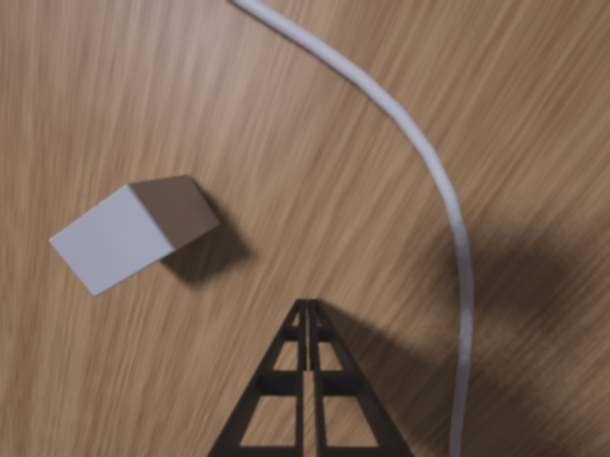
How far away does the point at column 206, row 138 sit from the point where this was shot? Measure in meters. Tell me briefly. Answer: About 0.099m.
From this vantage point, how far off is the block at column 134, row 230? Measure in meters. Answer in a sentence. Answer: Its depth is about 0.078m.
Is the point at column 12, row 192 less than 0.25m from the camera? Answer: Yes
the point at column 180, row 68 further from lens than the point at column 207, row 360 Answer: No
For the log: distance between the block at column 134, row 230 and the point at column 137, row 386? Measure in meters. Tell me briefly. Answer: Best guess: 0.116m.
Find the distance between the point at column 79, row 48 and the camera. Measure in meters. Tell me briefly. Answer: About 0.096m.
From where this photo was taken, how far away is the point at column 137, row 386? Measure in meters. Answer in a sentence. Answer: It's 0.143m away.
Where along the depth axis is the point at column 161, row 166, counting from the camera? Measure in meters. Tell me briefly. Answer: 0.105m from the camera.
